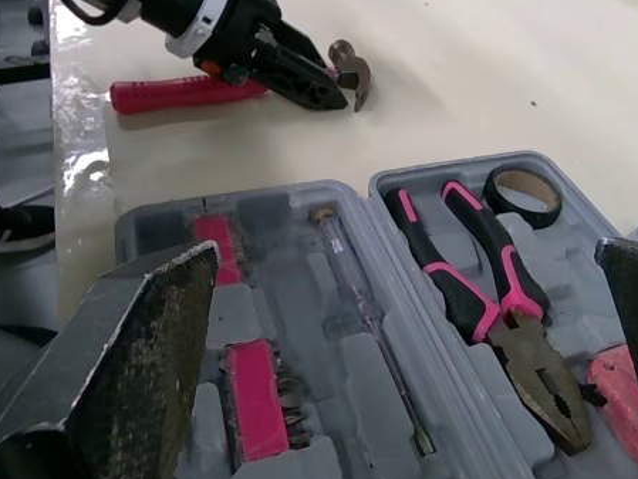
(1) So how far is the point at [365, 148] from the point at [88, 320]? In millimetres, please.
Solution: 312 mm
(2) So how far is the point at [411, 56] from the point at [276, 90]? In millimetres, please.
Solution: 146 mm
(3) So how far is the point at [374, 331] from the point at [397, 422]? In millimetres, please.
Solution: 44 mm
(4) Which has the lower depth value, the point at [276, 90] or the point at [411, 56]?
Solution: the point at [276, 90]
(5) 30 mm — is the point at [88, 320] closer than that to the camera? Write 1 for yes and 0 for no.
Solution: 0
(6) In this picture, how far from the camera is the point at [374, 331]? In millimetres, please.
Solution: 247 mm
